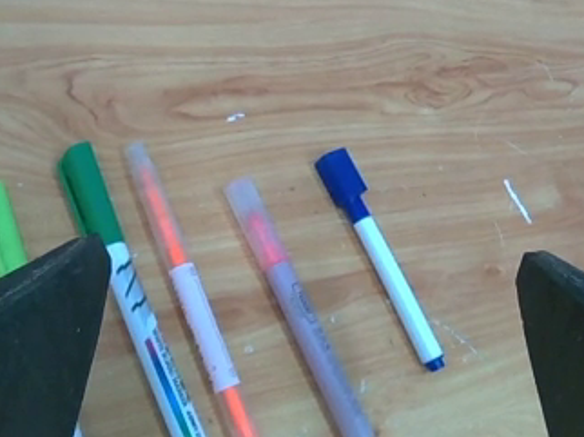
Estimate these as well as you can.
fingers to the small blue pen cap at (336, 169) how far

roughly 16.7 cm

